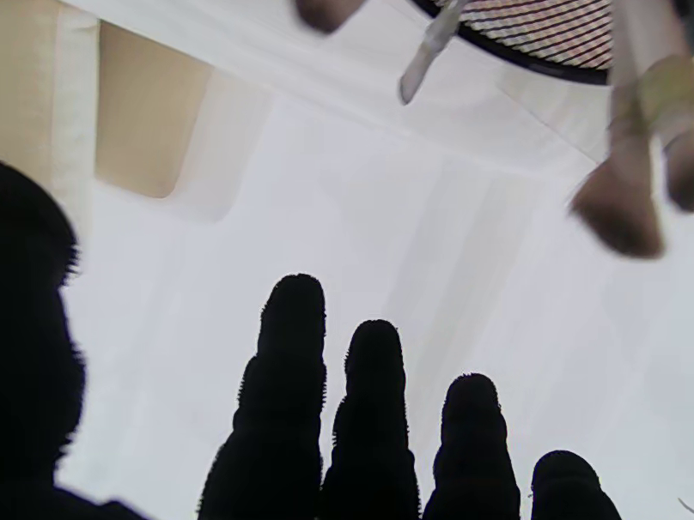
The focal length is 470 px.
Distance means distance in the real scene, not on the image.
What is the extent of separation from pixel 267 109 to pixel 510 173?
0.713 ft

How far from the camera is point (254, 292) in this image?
15.99 inches

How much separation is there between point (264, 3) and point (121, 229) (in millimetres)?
219

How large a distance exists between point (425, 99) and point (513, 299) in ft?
0.64

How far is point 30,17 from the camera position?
38.1 cm

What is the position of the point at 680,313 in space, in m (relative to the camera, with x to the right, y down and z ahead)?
(0.311, 0.050, 0.433)

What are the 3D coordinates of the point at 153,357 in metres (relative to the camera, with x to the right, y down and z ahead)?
(-0.169, 0.085, 0.405)

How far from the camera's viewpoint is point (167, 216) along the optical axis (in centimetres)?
39.7

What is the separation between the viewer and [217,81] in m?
0.39

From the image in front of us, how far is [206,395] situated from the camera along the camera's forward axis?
0.41m

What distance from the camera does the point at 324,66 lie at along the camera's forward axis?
0.39 metres

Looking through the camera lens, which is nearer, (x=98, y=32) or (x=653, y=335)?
(x=98, y=32)

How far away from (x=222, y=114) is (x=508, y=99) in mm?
242

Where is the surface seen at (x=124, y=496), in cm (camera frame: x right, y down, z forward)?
(-20.1, 21.3, 41.3)

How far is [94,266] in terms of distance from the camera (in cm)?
39.6

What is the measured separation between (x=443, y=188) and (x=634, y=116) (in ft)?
1.05

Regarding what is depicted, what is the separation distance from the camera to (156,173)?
0.39 metres

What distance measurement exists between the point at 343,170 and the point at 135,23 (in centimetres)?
20.3

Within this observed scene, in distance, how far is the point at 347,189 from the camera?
406 mm
